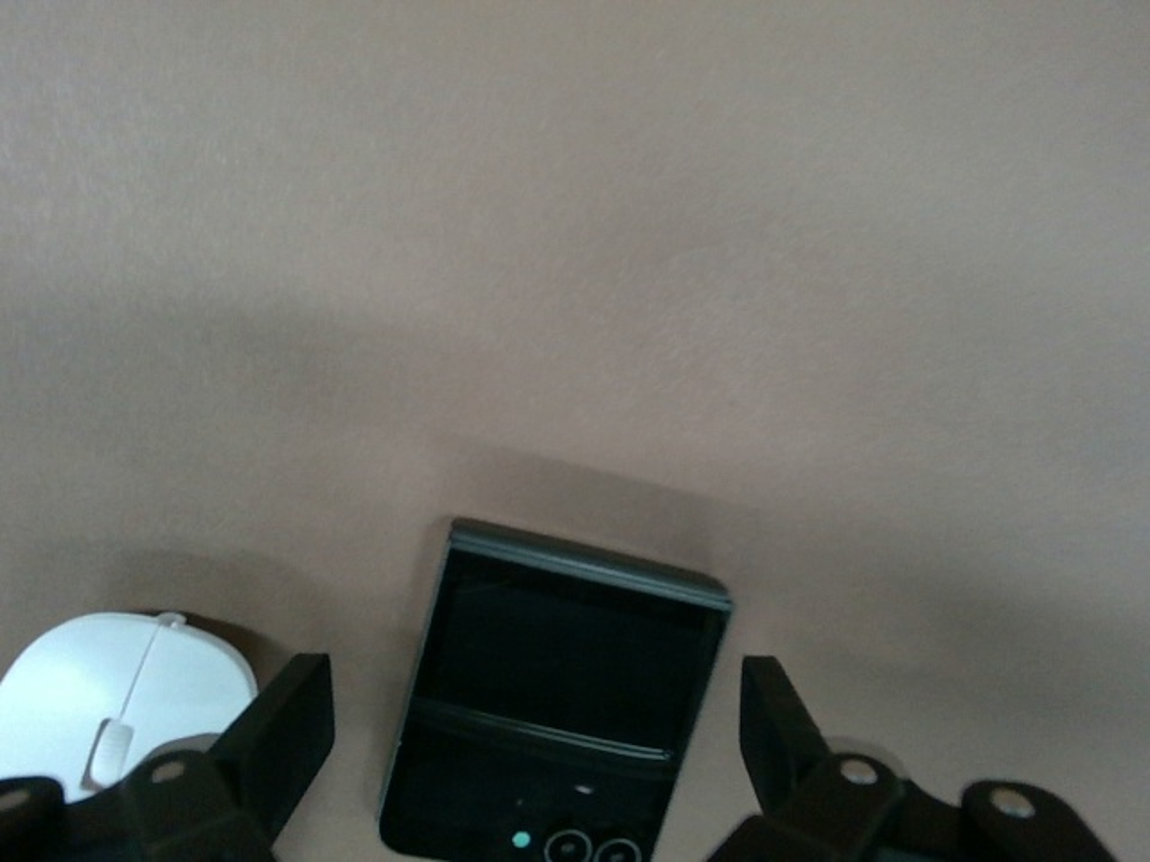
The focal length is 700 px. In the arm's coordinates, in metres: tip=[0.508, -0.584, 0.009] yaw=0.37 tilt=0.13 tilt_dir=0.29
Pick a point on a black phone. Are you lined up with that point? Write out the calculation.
Black phone: at (557, 708)
Going straight down, the gripper lands at: (536, 700)
Gap right in the image ≈ 0.005 m
Gap up in the image ≈ -0.003 m
Image right, in the arm's axes = (cos(yaw), sin(yaw)) = (cos(0.37), sin(0.37)) = (0.932, 0.362)
Image up, in the arm's axes = (-sin(yaw), cos(yaw)) = (-0.362, 0.932)
Move = gap right · image right + gap up · image up = 0.005 · (0.932, 0.362) + (-0.003) · (-0.362, 0.932) = (0.006, -0.001) m
New position = tip + move = (0.508, -0.584) + (0.006, -0.001) = (0.514, -0.585) m
Length of the move = √(0.006² + (-0.001)²) = 0.006 m
Lined up (within 0.02 m)? 0.006 < 0.02, so yes
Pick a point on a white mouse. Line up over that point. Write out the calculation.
White mouse: at (112, 704)
Going straight down, the gripper lands at: (536, 700)
Gap right in the image ≈ -0.091 m
Gap up in the image ≈ 0.008 m
Image right, in the arm's axes = (cos(yaw), sin(yaw)) = (cos(0.37), sin(0.37)) = (0.932, 0.362)
Image up, in the arm's axes = (-sin(yaw), cos(yaw)) = (-0.362, 0.932)
Move = gap right · image right + gap up · image up = -0.091 · (0.932, 0.362) + 0.008 · (-0.362, 0.932) = (-0.088, -0.025) m
New position = tip + move = (0.508, -0.584) + (-0.088, -0.025) = (0.420, -0.609) m
Length of the move = √((-0.088)² + (-0.025)²) = 0.091 m
Lined up already (within 0.02 m)? 0.091 ≥ 0.02, so no
